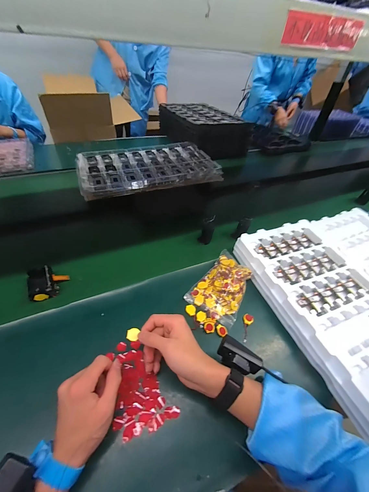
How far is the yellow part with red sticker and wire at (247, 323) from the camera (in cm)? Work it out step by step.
Endpoints: (245, 313), (245, 343)
True span ≈ 6.1 cm
Span in pixels = 343 − 313 = 30 px
Focal length ≈ 210 px
Depth = focal length × true span / span in pixels = 210 × 6.1 / 30 = 42.7 cm
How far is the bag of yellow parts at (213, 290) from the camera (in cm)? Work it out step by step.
Endpoints: (246, 267), (206, 316)
True span ≈ 14.8 cm
Span in pixels = √((246 − 206)² + (316 − 267)²) = 63 px
Depth = focal length × true span / span in pixels = 210 × 14.8 / 63 = 49.3 cm
